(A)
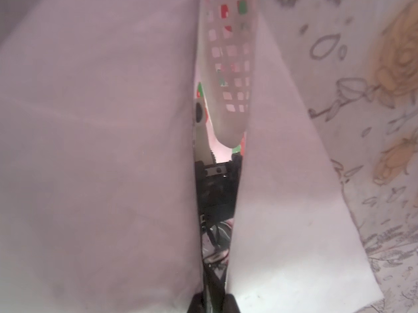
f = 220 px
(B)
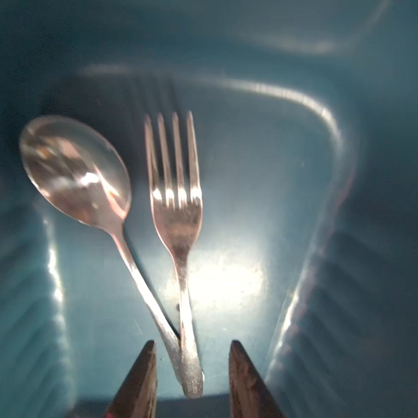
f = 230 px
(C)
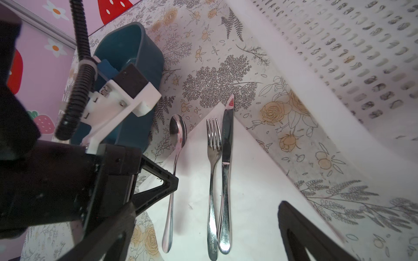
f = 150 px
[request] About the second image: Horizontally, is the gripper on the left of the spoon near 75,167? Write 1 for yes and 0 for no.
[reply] 0
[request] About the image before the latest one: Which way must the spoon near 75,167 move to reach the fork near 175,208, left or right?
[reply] right
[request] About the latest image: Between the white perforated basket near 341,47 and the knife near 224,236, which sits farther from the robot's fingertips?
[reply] white perforated basket
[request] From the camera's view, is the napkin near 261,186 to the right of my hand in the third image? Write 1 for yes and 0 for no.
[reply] 1
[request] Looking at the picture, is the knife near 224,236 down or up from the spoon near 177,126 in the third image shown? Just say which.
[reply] down
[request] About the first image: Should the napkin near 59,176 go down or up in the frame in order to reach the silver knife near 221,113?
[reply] up
